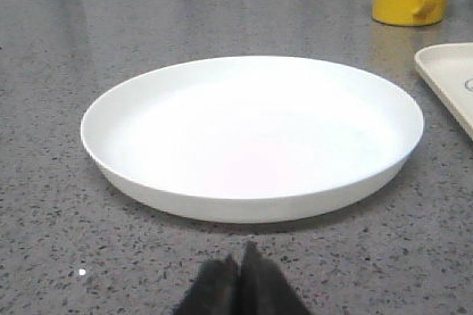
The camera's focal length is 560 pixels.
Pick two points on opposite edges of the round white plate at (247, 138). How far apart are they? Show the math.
Physical span ≈ 17.1 cm
Edge pixels: (82, 139), (418, 139)
Span in the image = 418 - 82 = 336 px
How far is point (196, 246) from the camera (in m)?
0.237
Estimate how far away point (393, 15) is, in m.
0.530
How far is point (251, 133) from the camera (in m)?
0.332
